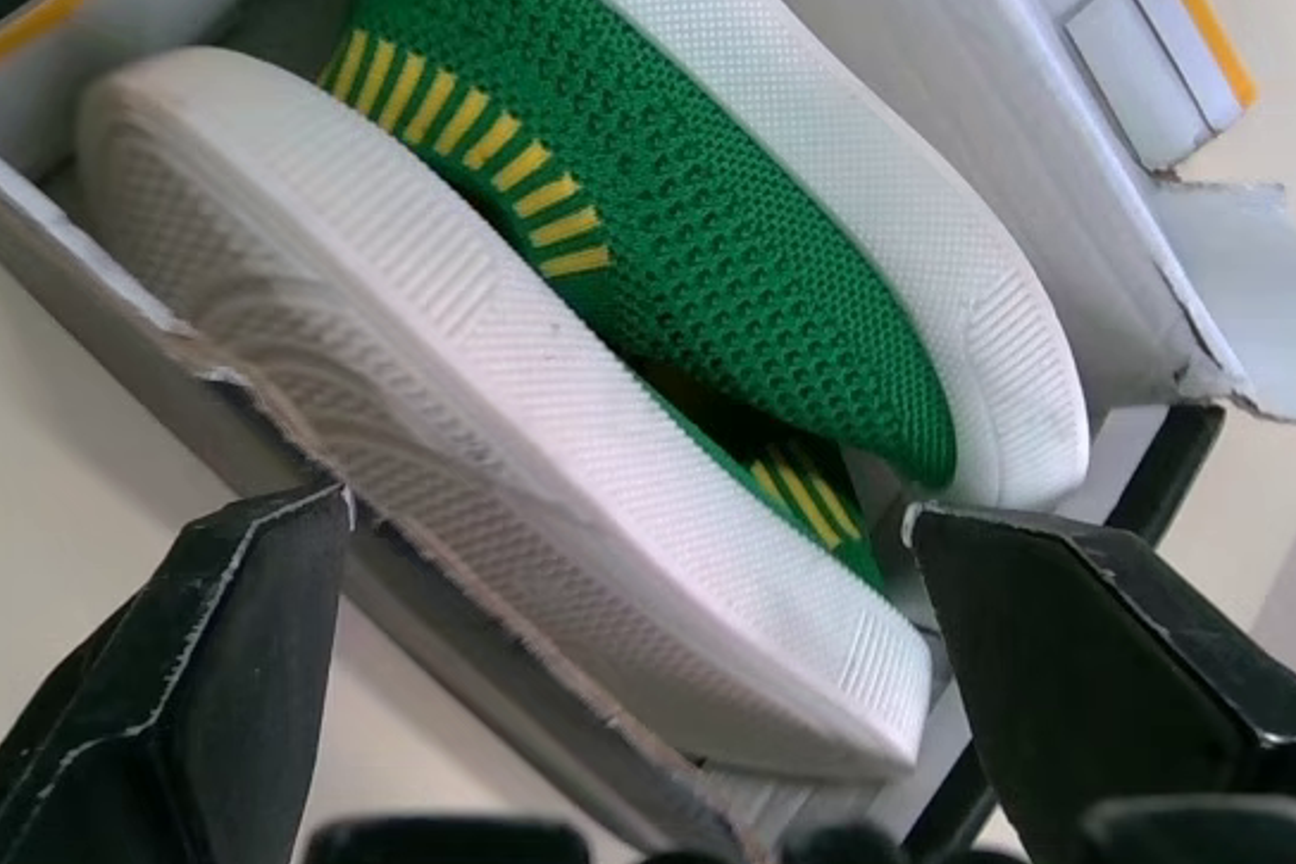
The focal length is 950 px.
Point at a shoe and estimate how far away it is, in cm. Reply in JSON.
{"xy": [296, 236], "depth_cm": 10.0}
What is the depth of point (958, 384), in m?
0.14
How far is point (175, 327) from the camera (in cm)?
10.2
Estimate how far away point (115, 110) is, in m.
0.10
